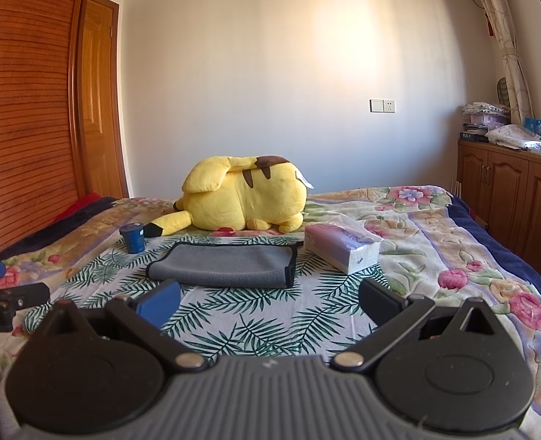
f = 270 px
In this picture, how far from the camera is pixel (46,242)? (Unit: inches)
24.5
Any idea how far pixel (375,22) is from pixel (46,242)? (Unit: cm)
207.7
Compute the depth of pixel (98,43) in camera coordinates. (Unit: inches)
53.6
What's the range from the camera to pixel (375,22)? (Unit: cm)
133.7
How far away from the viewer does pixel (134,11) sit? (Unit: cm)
147.8
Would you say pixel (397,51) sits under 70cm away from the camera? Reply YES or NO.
NO.
